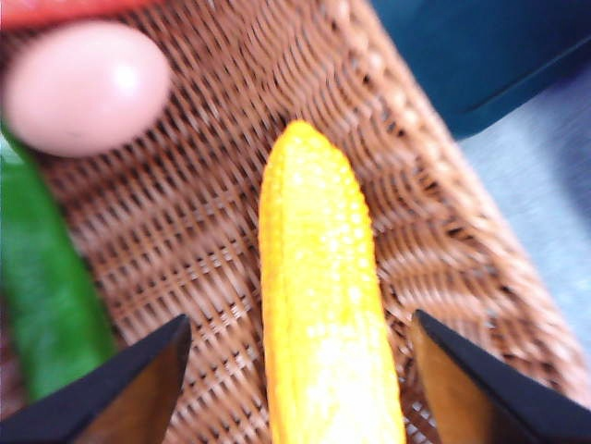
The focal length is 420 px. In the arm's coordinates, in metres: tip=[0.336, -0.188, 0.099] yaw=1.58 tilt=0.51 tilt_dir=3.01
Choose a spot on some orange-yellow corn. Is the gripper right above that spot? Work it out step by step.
Orange-yellow corn: at (325, 306)
Going straight down, the gripper lands at: (300, 317)
Offset right in the picture: about 0.009 m
Offset up in the picture: about 0.004 m
Picture right, in the arm's axes = (cos(yaw), sin(yaw)) = (cos(1.58), sin(1.58)) = (-0.009, 1.000)
Picture up, in the arm's axes = (-sin(yaw), cos(yaw)) = (-1.000, -0.009)
Move = offset right * picture right + offset up * picture up = 0.009 * (-0.009, 1.000) + 0.004 * (-1.000, -0.009) = (-0.004, 0.009) m
New position = tip + move = (0.336, -0.188) + (-0.004, 0.009) = (0.332, -0.179) m
Length of the move = sqrt((-0.004)^2 + 0.009^2) = 0.010 m
Lined up (within 0.02 m)? 0.010 < 0.02, so yes
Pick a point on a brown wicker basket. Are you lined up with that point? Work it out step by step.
Brown wicker basket: at (434, 204)
Going straight down, the gripper lands at: (300, 317)
Offset right in the picture: about 0.049 m
Offset up in the picture: about 0.040 m
Picture right, in the arm's axes = (cos(yaw), sin(yaw)) = (cos(1.58), sin(1.58)) = (-0.009, 1.000)
Picture up, in the arm's axes = (-sin(yaw), cos(yaw)) = (-1.000, -0.009)
Move = offset right * picture right + offset up * picture up = 0.049 * (-0.009, 1.000) + 0.040 * (-1.000, -0.009) = (-0.040, 0.049) m
New position = tip + move = (0.336, -0.188) + (-0.040, 0.049) = (0.296, -0.139) m
Length of the move = sqrt((-0.040)^2 + 0.049^2) = 0.063 m
Lined up (within 0.02 m)? 0.063 >= 0.02, so no
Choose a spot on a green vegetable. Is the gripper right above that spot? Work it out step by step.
Green vegetable: at (42, 296)
Going straight down, the gripper lands at: (300, 317)
Offset right in the picture: about -0.092 m
Offset up in the picture: about 0.008 m
Picture right, in the arm's axes = (cos(yaw), sin(yaw)) = (cos(1.58), sin(1.58)) = (-0.009, 1.000)
Picture up, in the arm's axes = (-sin(yaw), cos(yaw)) = (-1.000, -0.009)
Move = offset right * picture right + offset up * picture up = -0.092 * (-0.009, 1.000) + 0.008 * (-1.000, -0.009) = (-0.007, -0.092) m
New position = tip + move = (0.336, -0.188) + (-0.007, -0.092) = (0.329, -0.280) m
Length of the move = sqrt((-0.007)^2 + (-0.092)^2) = 0.092 m
Lined up (within 0.02 m)? 0.092 >= 0.02, so no
